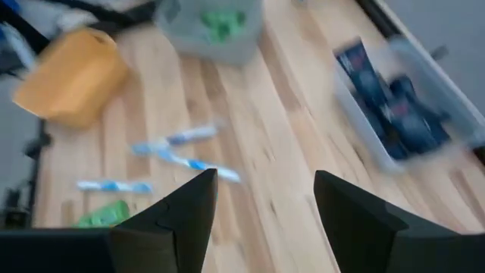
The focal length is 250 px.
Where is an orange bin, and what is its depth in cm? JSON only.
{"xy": [66, 90], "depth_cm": 55.6}
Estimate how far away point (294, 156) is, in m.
0.40
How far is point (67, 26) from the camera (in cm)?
65.7
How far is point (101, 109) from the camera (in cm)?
52.5
